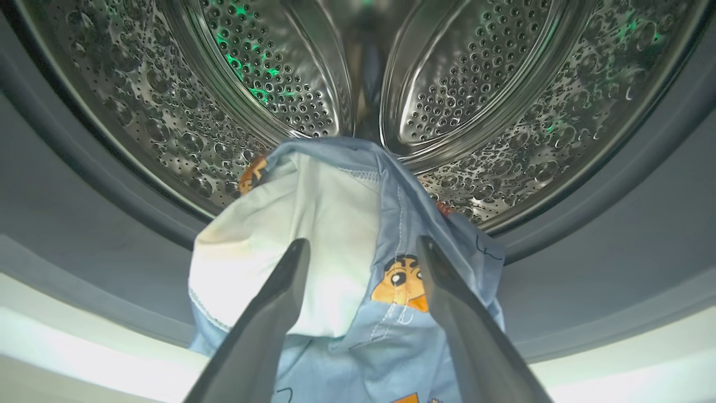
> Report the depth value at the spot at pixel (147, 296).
I'd say 13.7 centimetres.
